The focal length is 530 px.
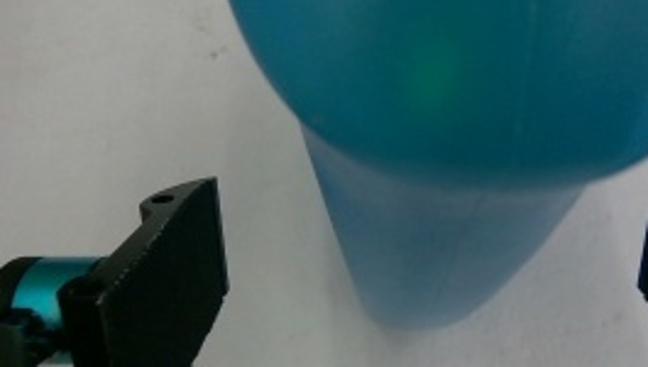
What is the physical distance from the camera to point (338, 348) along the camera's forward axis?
0.609 feet

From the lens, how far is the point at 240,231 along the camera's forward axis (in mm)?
203

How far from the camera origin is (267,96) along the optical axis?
0.724 ft

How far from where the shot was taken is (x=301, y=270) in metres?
0.20

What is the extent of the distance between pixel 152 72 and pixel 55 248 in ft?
0.26

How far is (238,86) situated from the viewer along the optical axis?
0.22m

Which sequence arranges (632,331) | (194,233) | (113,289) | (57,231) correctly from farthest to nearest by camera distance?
(57,231) > (632,331) > (194,233) > (113,289)

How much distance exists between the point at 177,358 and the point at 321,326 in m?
0.11

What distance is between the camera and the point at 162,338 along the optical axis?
8.1 centimetres

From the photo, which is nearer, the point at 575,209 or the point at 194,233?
the point at 194,233

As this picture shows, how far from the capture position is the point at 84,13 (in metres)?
0.24

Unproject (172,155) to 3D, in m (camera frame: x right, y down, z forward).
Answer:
(-0.059, -0.011, 0.216)

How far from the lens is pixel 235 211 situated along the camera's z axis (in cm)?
20.6

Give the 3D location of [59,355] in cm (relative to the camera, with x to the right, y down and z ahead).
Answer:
(-3.4, 2.3, 7.4)

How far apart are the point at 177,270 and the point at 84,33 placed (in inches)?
7.47

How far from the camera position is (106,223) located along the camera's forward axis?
21.0 cm

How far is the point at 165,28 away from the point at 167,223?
0.17 meters

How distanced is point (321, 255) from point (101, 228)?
0.08 metres

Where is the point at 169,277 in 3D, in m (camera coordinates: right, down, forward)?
(-0.023, 0.014, 0.085)

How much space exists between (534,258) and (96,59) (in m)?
0.20

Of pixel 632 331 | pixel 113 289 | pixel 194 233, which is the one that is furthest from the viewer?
pixel 632 331

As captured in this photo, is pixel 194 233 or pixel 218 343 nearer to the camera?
pixel 194 233

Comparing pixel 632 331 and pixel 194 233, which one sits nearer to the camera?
pixel 194 233
